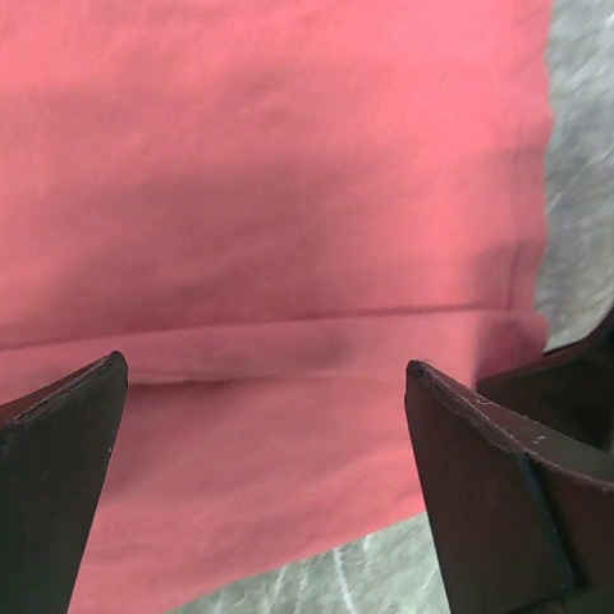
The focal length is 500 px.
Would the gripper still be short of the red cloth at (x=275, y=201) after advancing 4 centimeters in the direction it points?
yes
